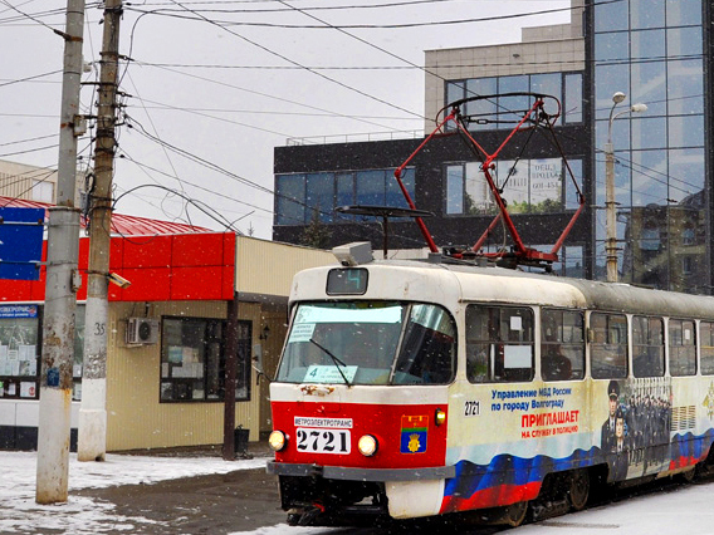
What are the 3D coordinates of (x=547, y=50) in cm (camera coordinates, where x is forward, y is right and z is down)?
(5344, 899, -1024)

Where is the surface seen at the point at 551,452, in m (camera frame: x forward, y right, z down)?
(13.57, 2.32, 2.21)

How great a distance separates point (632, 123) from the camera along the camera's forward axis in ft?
162

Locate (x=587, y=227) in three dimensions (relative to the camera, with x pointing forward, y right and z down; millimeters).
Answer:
(50604, 10299, -1766)

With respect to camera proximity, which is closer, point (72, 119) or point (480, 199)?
point (72, 119)

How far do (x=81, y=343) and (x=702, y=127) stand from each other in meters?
33.8

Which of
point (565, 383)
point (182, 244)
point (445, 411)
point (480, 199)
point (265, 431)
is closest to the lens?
point (445, 411)

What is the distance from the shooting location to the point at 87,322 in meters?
19.2

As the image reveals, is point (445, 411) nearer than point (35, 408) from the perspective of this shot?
Yes

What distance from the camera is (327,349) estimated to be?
1220cm

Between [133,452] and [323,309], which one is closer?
[323,309]

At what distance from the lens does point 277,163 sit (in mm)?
58791

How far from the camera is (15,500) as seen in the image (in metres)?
15.0

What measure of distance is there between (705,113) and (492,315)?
3886 centimetres

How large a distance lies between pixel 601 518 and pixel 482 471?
8.24 feet

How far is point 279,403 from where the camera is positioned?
12.3m

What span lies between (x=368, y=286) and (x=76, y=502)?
5332 mm

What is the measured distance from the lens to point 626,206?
4956 cm

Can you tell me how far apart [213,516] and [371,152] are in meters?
43.5

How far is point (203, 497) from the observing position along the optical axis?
15573 mm

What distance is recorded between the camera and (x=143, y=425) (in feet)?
74.3

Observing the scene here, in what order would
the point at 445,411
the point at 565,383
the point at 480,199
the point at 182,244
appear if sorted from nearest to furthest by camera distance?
1. the point at 445,411
2. the point at 565,383
3. the point at 182,244
4. the point at 480,199

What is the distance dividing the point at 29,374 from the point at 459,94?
35186mm
